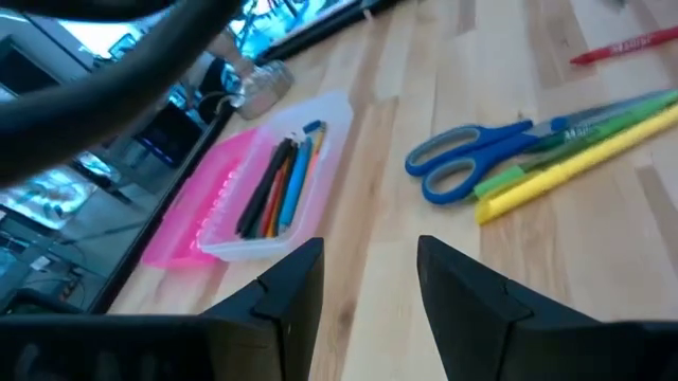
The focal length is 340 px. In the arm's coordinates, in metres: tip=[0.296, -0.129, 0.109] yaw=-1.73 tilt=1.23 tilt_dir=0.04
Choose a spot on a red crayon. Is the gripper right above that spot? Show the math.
Red crayon: pixel (662, 36)
Spot straight below the gripper: (473, 377)
Gap right in the picture ≈ 0.198 m
Gap up in the picture ≈ 0.191 m
Picture right, in the arm's axes = (cos(yaw), sin(yaw)) = (cos(-1.73), sin(-1.73)) = (-0.159, -0.987)
Picture up, in the arm's axes = (-sin(yaw), cos(yaw)) = (0.987, -0.159)
Move = gap right · picture right + gap up · picture up = 0.198 · (-0.159, -0.987) + 0.191 · (0.987, -0.159) = (0.157, -0.226) m
Goal = tip + move = (0.296, -0.129) + (0.157, -0.226) = (0.453, -0.355) m
Length of the move = √(0.157² + (-0.226)²) = 0.275 m
Lined up (within 0.02 m)? 0.275 ≥ 0.02, so no
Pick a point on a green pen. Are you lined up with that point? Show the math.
Green pen: pixel (648, 107)
Spot straight below the gripper: (473, 377)
Gap right in the picture ≈ 0.154 m
Gap up in the picture ≈ 0.127 m
Picture right, in the arm's axes = (cos(yaw), sin(yaw)) = (cos(-1.73), sin(-1.73)) = (-0.159, -0.987)
Picture up, in the arm's axes = (-sin(yaw), cos(yaw)) = (0.987, -0.159)
Move = gap right · picture right + gap up · picture up = 0.154 · (-0.159, -0.987) + 0.127 · (0.987, -0.159) = (0.101, -0.172) m
Goal = tip + move = (0.296, -0.129) + (0.101, -0.172) = (0.397, -0.301) m
Length of the move = √(0.101² + (-0.172)²) = 0.199 m
Lined up (within 0.02 m)? 0.199 ≥ 0.02, so no
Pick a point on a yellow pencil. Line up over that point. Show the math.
Yellow pencil: pixel (493, 205)
Spot straight below the gripper: (473, 377)
Gap right in the picture ≈ 0.044 m
Gap up in the picture ≈ 0.095 m
Picture right, in the arm's axes = (cos(yaw), sin(yaw)) = (cos(-1.73), sin(-1.73)) = (-0.159, -0.987)
Picture up, in the arm's axes = (-sin(yaw), cos(yaw)) = (0.987, -0.159)
Move = gap right · picture right + gap up · picture up = 0.044 · (-0.159, -0.987) + 0.095 · (0.987, -0.159) = (0.087, -0.059) m
Goal = tip + move = (0.296, -0.129) + (0.087, -0.059) = (0.383, -0.188) m
Length of the move = √(0.087² + (-0.059)²) = 0.105 m
Already lined up (within 0.02 m)? 0.105 ≥ 0.02, so no
